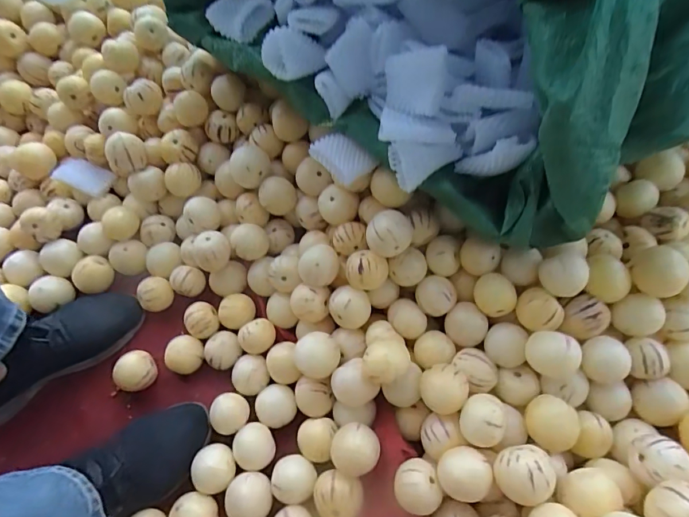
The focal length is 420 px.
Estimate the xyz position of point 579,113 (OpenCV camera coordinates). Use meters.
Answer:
(0.180, -0.111, 0.317)

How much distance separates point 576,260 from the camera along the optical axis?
1.443 ft

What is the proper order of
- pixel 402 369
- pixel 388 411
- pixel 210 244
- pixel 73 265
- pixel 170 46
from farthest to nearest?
pixel 170 46
pixel 73 265
pixel 210 244
pixel 388 411
pixel 402 369

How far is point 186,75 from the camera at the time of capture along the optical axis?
598 mm

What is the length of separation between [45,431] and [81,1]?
66.3cm

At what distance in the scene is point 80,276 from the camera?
0.57 meters

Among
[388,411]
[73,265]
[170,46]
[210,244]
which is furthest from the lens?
[170,46]

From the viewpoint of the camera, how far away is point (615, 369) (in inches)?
17.73

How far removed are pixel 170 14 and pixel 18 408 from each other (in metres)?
0.53

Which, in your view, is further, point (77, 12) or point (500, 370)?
point (77, 12)

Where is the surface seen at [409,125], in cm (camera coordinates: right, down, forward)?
(6.7, -13.6, 42.7)

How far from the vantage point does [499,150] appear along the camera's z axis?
0.41 meters

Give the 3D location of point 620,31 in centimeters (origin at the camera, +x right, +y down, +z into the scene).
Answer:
(20.6, -17.0, 30.6)

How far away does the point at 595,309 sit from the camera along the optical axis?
0.45 meters

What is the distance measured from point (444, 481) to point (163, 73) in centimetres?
66.5

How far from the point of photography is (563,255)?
446 millimetres

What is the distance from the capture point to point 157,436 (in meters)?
0.48

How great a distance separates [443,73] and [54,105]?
0.60 metres

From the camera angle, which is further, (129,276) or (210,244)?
(129,276)

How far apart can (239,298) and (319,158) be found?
0.711 ft

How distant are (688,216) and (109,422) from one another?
0.74 meters

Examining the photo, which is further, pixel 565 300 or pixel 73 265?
pixel 73 265

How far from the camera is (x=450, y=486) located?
1.346 feet
